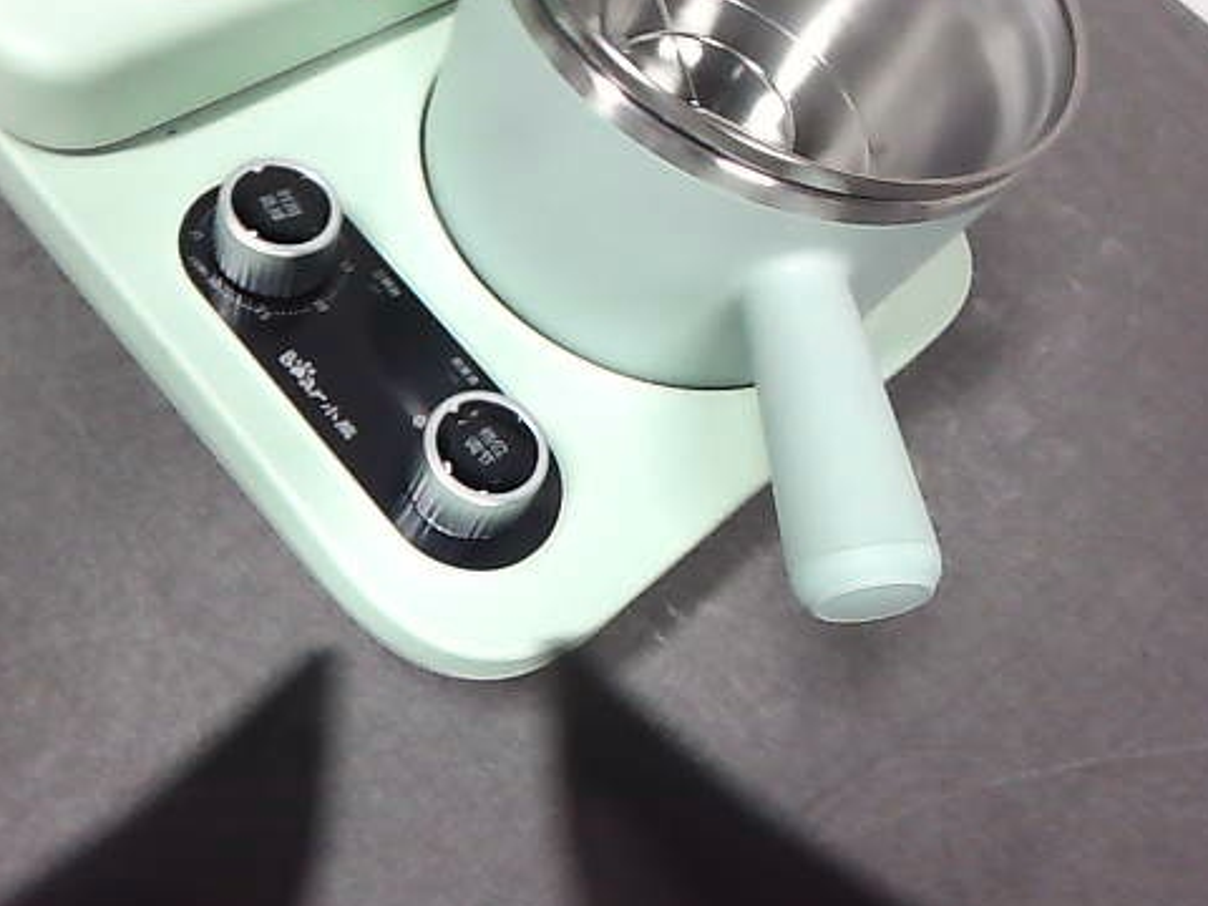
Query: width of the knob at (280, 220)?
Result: 3.3 cm.
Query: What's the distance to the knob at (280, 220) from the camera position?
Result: 30.1 cm.
